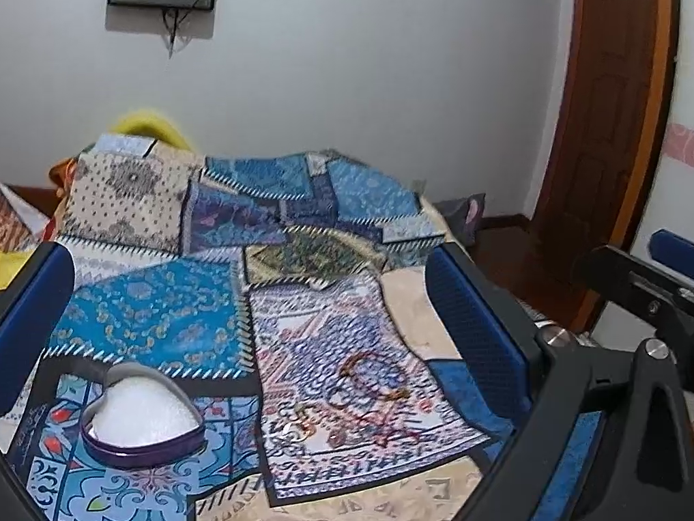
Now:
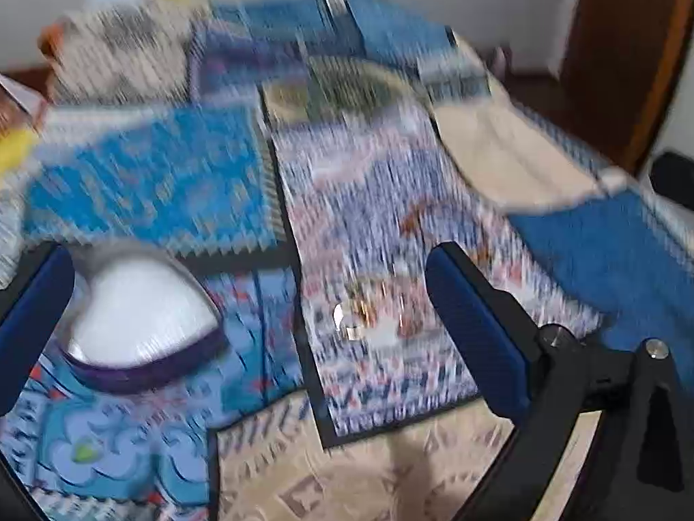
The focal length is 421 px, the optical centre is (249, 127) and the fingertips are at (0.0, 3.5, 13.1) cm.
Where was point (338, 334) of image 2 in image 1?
[285, 439]
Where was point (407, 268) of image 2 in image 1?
[341, 399]
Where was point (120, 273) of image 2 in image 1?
[127, 386]
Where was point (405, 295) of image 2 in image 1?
[337, 416]
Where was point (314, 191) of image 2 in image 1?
[279, 340]
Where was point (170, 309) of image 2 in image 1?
[165, 414]
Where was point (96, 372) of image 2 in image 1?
[106, 450]
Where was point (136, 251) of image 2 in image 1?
[140, 372]
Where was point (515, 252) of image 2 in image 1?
[429, 390]
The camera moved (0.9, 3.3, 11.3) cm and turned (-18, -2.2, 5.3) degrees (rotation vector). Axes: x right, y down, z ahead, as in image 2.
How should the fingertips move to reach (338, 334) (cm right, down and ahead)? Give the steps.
In image 1: (285, 439)
Lens distortion: too large to triangulate
Estimated depth: about 20.7 cm
Right of the camera: about 4.9 cm
Down from the camera: about 11.4 cm
From the fingertips = (right, down, depth) - fingertips = (4.9, 11.4, 20.7) - (0.0, 3.5, 13.1) = (4.9, 7.9, 7.6) cm
Between the fingers? no
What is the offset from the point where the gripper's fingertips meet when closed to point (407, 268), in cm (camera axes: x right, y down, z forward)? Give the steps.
In image 1: (341, 399)
Lens distortion: too large to triangulate
Estimated depth: about 24.0 cm
Right of the camera: about 9.9 cm
Down from the camera: about 8.9 cm
From the fingertips = (right, down, depth) - fingertips = (9.9, 8.9, 24.0) - (0.0, 3.5, 13.1) = (9.9, 5.4, 10.9) cm
Between the fingers? no
